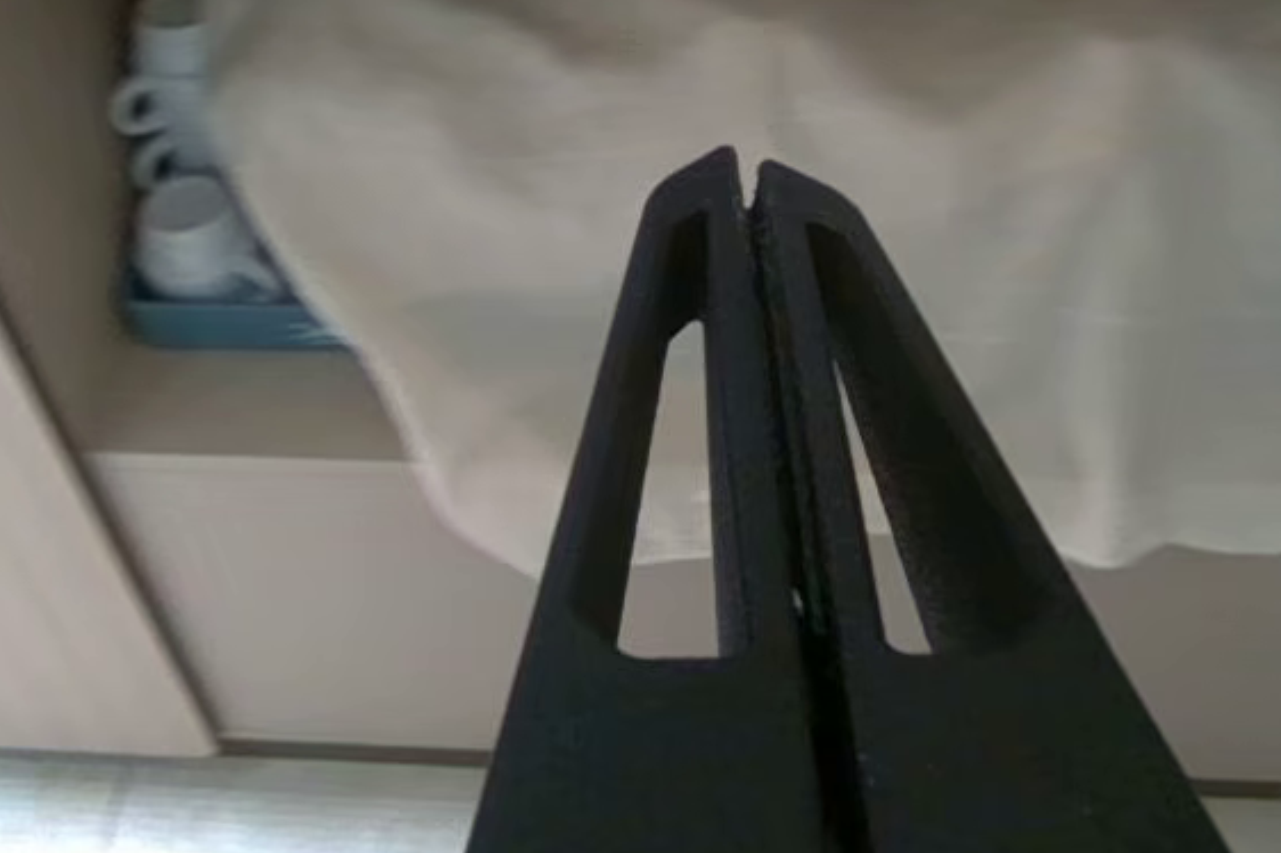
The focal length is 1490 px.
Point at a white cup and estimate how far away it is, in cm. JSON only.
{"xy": [197, 256], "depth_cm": 89.5}
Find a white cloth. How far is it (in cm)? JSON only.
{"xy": [1120, 78], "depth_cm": 76.1}
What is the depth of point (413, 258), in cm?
84.6
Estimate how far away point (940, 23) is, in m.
0.793
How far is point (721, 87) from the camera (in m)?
0.794
